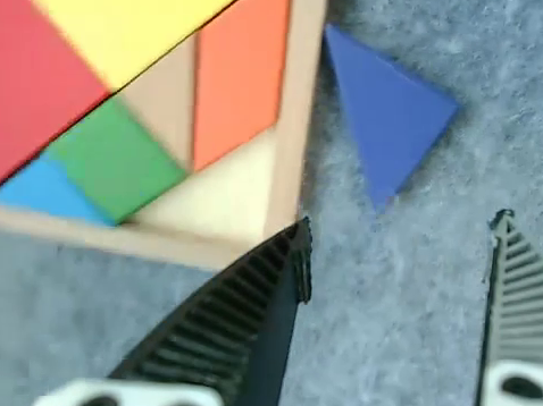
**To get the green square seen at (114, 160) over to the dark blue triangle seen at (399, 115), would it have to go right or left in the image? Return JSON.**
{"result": "right"}

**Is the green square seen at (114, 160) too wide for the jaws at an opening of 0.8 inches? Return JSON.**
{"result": true}

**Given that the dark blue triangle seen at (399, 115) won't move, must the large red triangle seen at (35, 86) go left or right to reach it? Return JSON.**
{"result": "right"}

